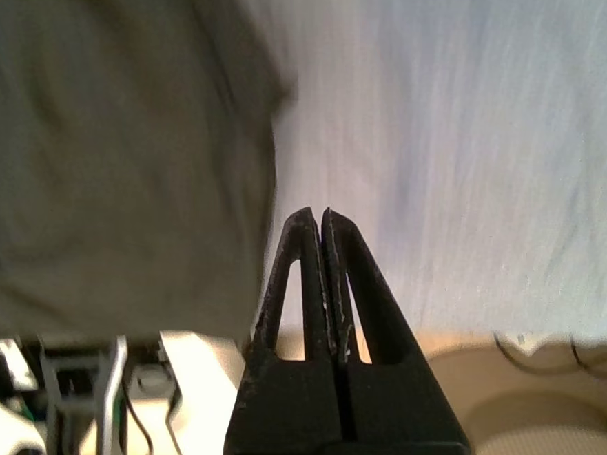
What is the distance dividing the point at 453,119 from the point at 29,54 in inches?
5.54

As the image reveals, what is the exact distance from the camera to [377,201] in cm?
16.6

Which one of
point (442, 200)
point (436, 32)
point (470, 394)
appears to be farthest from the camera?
point (470, 394)

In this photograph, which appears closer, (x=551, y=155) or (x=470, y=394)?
(x=551, y=155)

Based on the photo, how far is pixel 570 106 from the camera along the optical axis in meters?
0.142

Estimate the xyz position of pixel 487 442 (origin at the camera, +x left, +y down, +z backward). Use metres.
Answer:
(-0.339, 0.398, -0.828)

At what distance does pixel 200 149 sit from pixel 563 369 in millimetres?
929

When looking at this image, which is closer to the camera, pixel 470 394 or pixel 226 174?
pixel 226 174

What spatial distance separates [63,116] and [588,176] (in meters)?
0.183

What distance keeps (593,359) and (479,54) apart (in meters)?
0.915

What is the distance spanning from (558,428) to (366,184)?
89.1cm

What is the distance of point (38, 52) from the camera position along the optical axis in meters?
0.138

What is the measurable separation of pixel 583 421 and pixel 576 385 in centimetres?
6.5

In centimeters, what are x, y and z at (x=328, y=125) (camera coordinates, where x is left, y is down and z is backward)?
(-0.8, -3.4, -14.9)

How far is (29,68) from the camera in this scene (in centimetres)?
14.1

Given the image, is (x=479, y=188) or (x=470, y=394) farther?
(x=470, y=394)

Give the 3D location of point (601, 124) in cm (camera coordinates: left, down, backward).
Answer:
(-9.5, -3.3, -14.5)

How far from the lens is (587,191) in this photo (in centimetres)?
15.7

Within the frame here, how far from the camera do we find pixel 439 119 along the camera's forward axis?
14.7cm

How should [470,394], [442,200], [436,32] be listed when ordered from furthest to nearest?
[470,394], [442,200], [436,32]

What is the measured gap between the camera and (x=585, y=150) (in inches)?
5.88

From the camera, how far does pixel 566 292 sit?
0.590ft

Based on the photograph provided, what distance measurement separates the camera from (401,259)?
180 millimetres
